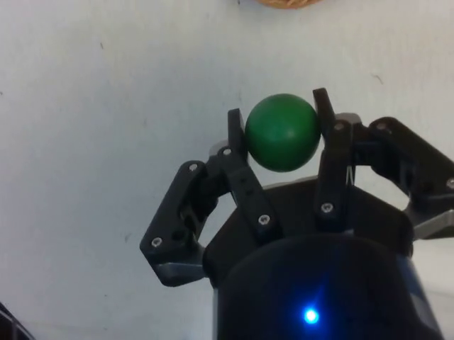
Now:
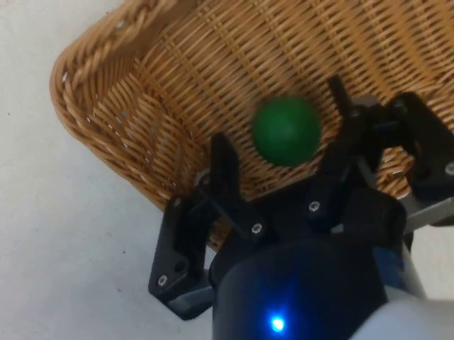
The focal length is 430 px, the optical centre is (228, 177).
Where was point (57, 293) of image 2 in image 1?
[33, 28]
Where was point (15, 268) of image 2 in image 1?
out of view
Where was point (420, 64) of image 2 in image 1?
out of view
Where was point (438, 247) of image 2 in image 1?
[413, 93]
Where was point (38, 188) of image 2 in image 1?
out of view
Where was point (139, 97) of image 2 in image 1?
out of view
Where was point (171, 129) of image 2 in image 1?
out of view
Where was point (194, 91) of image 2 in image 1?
out of view
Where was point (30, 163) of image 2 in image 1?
out of view
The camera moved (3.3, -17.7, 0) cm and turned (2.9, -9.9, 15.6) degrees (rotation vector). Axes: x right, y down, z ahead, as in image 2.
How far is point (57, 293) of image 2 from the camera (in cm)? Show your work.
Match in image 1: (33, 28)
Lens distortion: small
Without the rotation = (33, 28) rotated by (-2.9, 9.9, -15.6) degrees = (91, 104)
Parallax in y = 104 − 293 = -189 px
Pixels from centre = 104 − 177 = -73 px
Depth = (focal length × move down − pixels from centre × move ahead) / parallax = (430 × (-17.7) − (-73) × 0) / (-189) = (-7611 − 0) / (-189) = -7611 / (-189) = 40.3 cm
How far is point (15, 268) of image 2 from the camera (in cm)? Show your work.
Match in image 1: out of view, so can't triangulate
Depth by eye ≈ 38.6 cm
